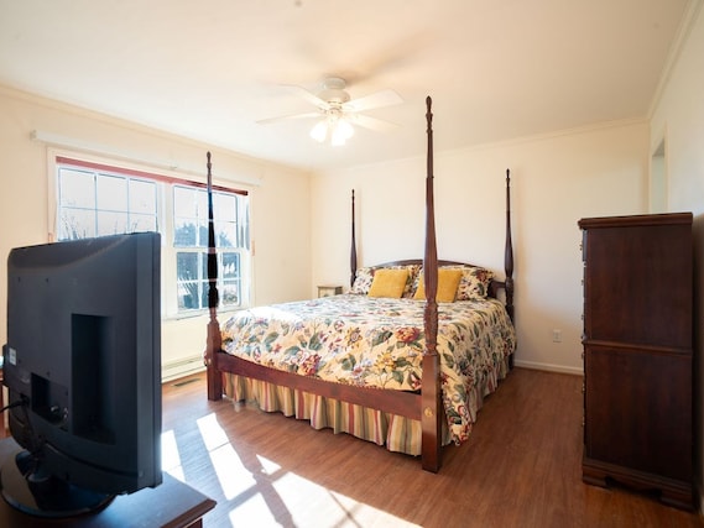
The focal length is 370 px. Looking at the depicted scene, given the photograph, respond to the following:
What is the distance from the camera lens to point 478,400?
2.60 meters

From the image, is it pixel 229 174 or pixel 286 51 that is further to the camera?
pixel 229 174

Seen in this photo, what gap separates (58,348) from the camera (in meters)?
0.66

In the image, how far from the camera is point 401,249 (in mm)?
4550

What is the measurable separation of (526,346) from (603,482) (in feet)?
6.59

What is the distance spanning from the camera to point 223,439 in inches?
93.7

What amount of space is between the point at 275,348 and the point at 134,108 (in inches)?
86.9

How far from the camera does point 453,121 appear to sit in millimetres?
3293

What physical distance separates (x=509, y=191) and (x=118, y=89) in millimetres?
3461

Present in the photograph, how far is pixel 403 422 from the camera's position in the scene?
216 cm

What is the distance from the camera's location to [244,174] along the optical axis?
4.27 meters

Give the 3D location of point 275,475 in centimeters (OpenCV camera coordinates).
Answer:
(-41, 113, 199)

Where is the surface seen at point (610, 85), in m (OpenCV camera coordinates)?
(1.84, -1.27, 2.64)

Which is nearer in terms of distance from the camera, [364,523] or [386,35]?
[364,523]

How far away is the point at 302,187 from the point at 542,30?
3.62 meters

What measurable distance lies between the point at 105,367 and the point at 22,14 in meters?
2.22

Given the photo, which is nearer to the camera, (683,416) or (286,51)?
(683,416)

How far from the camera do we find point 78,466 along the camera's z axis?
2.10 ft

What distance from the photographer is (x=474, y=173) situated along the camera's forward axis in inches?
159

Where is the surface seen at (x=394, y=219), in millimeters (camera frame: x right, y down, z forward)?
(521, -551, 4605)

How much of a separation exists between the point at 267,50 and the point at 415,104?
124cm

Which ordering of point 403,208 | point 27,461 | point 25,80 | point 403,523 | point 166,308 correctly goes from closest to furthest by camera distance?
point 27,461
point 403,523
point 25,80
point 166,308
point 403,208

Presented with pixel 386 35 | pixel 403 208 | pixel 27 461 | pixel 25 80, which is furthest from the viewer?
pixel 403 208
